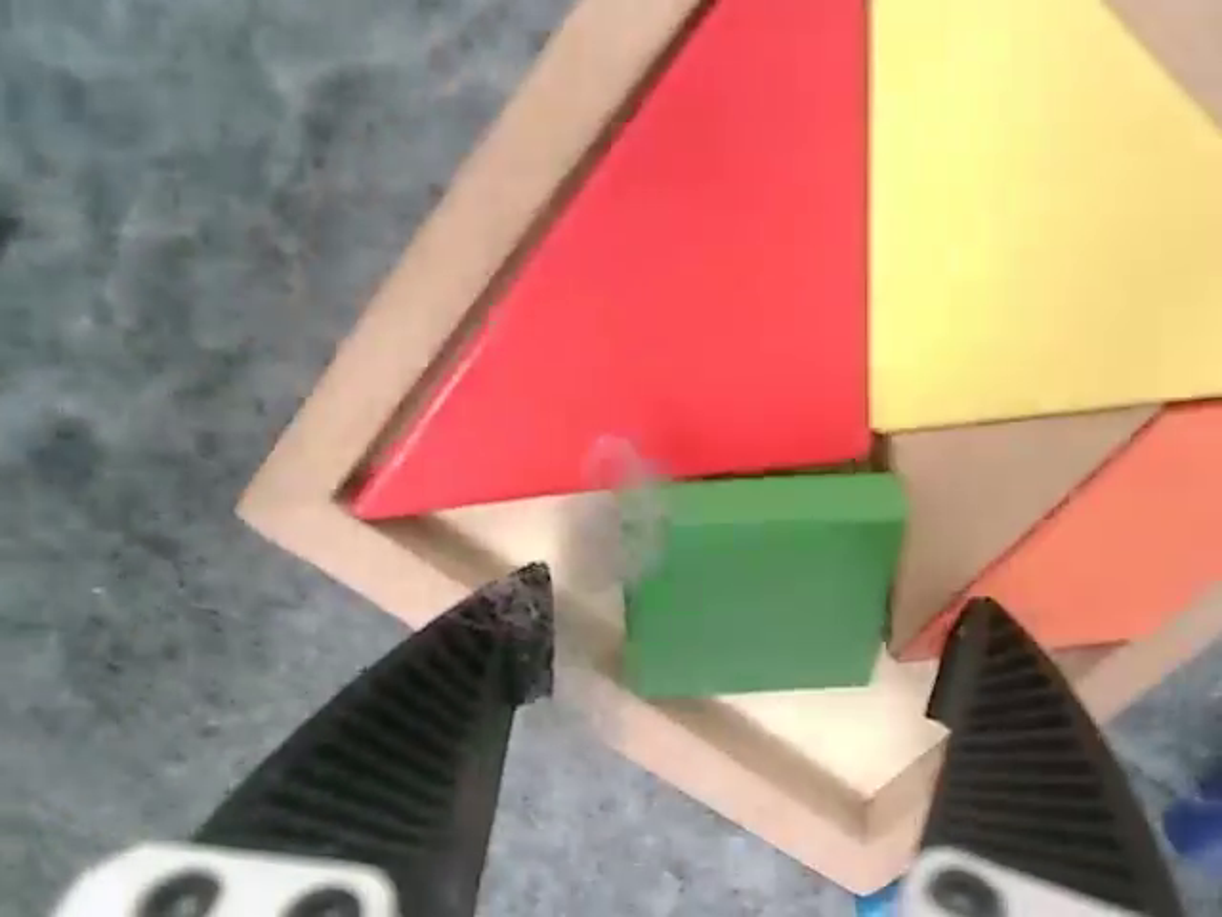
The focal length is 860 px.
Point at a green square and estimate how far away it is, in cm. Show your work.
Location: (766, 591)
Endpoints: (634, 585), (888, 585)
Size in the image = 888 - 634 = 254 px
Actual size ≈ 3.4 cm
Depth = focal length · actual size / size in the image = 860 · 3.4 / 254 = 11.5 cm
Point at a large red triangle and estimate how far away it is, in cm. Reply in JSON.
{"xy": [680, 319], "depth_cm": 10.8}
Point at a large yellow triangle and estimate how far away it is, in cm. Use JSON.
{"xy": [1045, 209], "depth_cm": 10.1}
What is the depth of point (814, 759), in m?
0.14
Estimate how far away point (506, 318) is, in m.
0.11
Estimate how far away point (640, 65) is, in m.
0.10
